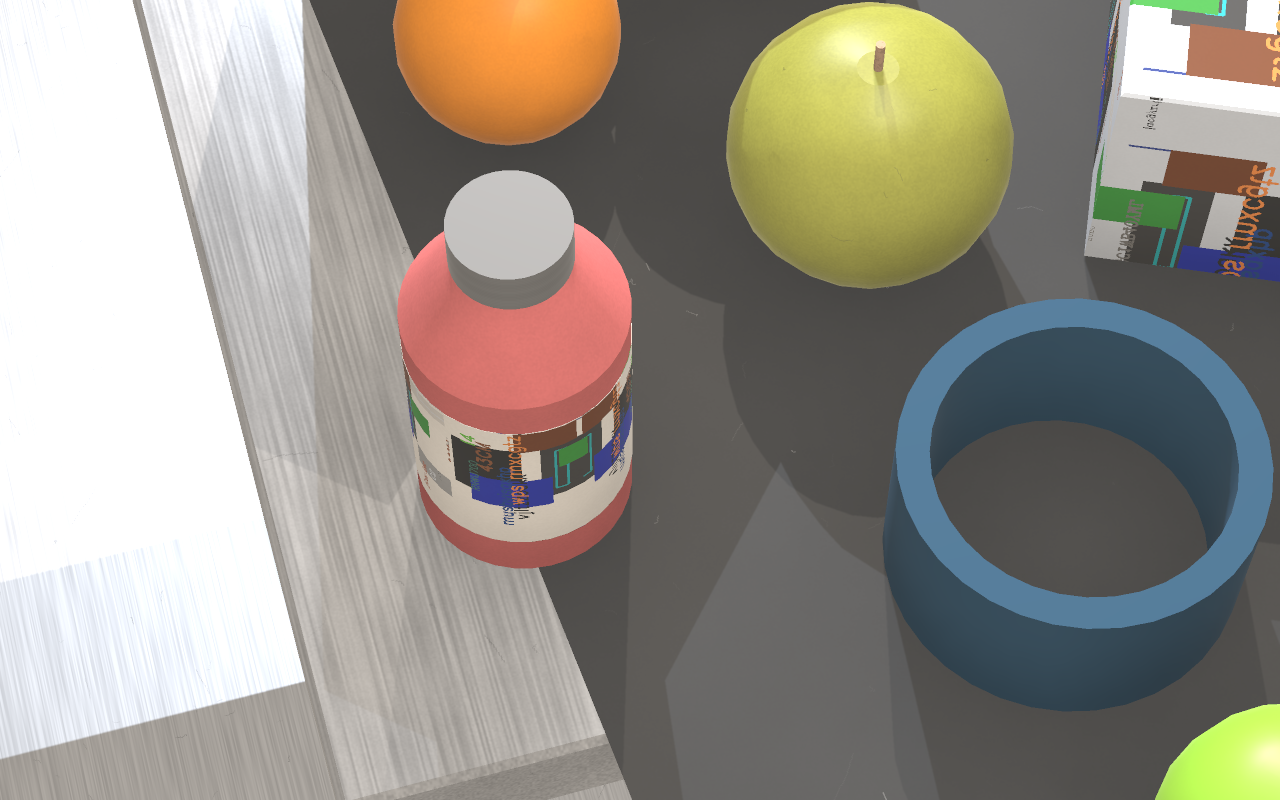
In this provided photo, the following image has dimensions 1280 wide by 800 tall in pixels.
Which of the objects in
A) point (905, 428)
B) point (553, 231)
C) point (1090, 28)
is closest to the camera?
point (553, 231)

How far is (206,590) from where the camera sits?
1.641 metres

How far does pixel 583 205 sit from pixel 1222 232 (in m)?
0.174

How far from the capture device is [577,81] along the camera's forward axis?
83.7 cm

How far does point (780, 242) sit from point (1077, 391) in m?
0.087

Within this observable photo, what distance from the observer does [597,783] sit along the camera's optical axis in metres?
0.804

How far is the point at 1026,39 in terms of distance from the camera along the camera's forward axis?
88.9 cm

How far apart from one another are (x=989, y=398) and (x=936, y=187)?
57 millimetres

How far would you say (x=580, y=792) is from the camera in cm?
158.4

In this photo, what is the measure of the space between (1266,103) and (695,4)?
0.604 feet

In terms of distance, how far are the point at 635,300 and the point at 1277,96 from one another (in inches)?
7.08

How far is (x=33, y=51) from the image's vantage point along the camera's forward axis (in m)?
1.815

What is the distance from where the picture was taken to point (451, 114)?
0.842 meters

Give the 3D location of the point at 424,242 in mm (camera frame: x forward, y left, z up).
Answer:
(855, 59, 43)

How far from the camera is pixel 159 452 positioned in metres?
1.683

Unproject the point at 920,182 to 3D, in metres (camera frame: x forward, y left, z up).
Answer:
(0.795, -0.072, 0.055)

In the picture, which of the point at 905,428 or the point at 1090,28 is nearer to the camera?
the point at 905,428

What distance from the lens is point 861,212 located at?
79.7 cm

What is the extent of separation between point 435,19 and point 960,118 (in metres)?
0.143

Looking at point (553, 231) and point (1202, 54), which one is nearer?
point (553, 231)

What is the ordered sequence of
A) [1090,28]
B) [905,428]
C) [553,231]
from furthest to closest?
1. [1090,28]
2. [905,428]
3. [553,231]

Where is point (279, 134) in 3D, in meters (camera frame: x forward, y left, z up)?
(0.873, 0.101, 0.074)
